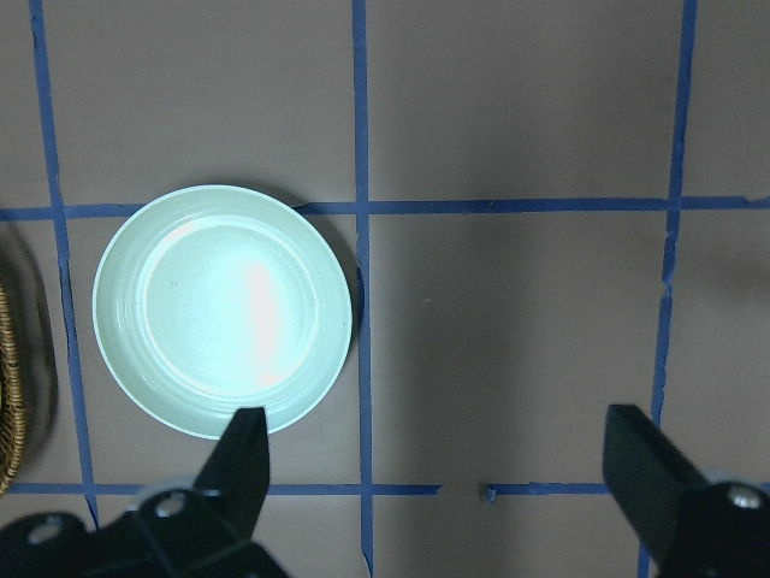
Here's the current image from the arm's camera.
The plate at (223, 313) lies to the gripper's left.
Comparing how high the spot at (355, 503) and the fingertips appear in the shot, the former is lower.
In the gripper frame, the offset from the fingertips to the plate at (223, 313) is 15.3 cm to the left, 4.2 cm down and 27.9 cm forward.
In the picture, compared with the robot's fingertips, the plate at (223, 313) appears higher.
